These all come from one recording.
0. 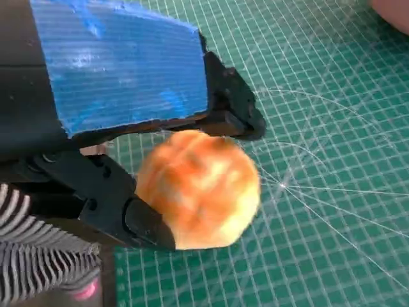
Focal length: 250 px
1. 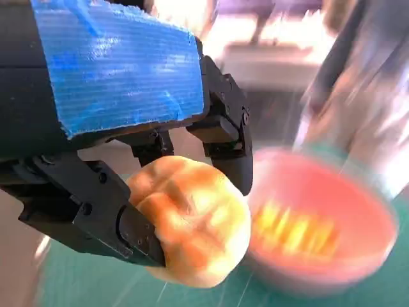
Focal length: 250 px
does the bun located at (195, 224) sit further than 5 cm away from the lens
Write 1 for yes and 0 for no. 1
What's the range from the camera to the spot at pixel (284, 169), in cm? Looks like 38.9 cm.
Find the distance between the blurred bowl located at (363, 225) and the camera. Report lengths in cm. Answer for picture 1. Approximately 30.4 cm.
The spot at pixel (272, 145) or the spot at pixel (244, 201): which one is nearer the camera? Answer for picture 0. That would be the spot at pixel (244, 201).
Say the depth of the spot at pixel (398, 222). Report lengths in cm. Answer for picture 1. Close to 42.5 cm.
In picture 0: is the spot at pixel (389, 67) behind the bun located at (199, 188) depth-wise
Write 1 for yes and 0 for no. 1
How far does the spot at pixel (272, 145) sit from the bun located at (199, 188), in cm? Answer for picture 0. About 8.6 cm, straight-line.
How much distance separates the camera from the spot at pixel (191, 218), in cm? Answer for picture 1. Approximately 10.7 cm.
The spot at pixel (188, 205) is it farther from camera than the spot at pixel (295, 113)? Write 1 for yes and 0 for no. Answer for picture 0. 0
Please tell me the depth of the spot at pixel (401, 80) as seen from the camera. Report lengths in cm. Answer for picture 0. Maybe 20.0 cm.
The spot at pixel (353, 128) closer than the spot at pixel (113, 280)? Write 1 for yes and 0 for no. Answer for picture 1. 0
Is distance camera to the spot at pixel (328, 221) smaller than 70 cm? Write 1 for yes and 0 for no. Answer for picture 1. 1
